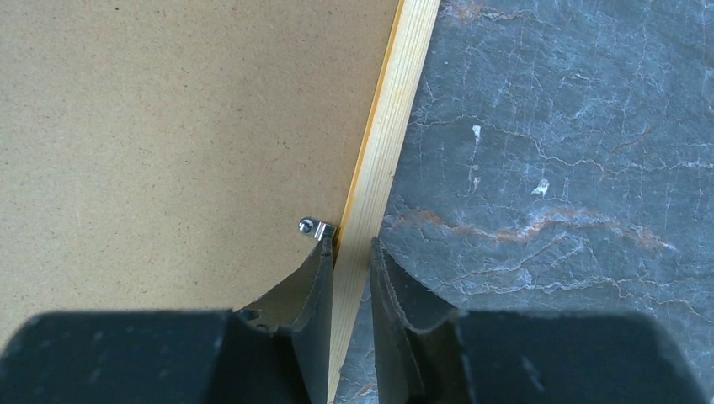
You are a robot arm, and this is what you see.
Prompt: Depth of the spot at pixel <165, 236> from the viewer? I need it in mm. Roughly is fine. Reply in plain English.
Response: I'd say 148 mm.

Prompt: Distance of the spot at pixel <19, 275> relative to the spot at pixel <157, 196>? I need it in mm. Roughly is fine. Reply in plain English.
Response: Just about 53 mm.

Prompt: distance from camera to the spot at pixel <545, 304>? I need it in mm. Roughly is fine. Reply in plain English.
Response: I'd estimate 195 mm.

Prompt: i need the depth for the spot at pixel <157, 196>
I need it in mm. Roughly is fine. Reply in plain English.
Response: About 145 mm.

